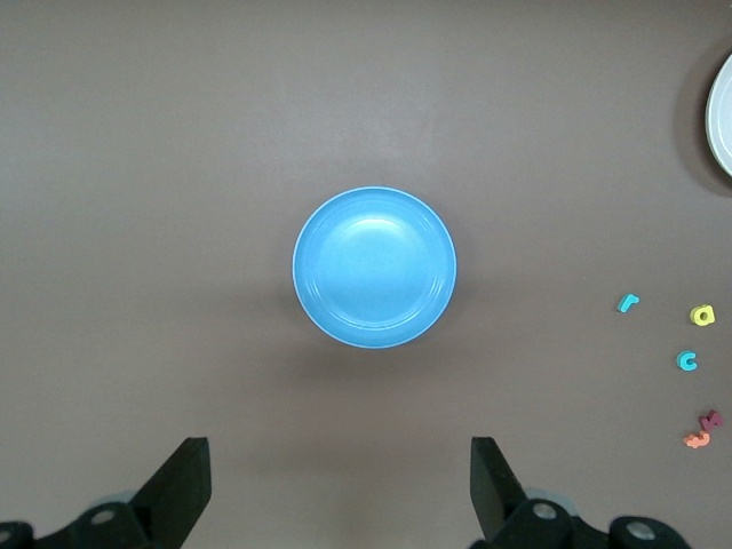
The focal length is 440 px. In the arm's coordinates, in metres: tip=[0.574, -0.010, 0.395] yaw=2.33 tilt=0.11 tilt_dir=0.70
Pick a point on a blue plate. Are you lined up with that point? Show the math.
Blue plate: pixel (374, 263)
Spot straight below the gripper: (363, 266)
Error right in the picture ≈ 0.014 m
Error up in the picture ≈ 0.003 m
Picture right, in the arm's axes = (cos(yaw), sin(yaw)) = (cos(2.33), sin(2.33)) = (-0.688, 0.725)
Picture up, in the arm's axes = (-sin(yaw), cos(yaw)) = (-0.725, -0.688)
Move = error right × picture right + error up × picture up = 0.014 × (-0.688, 0.725) + 0.003 × (-0.725, -0.688) = (-0.012, 0.008) m
Target = tip + move = (0.574, -0.010) + (-0.012, 0.008) = (0.562, -0.002) m
Distance to move = √((-0.012)² + 0.008²) = 0.014 m
Lined up (within 0.02 m)? 0.014 < 0.02, so yes
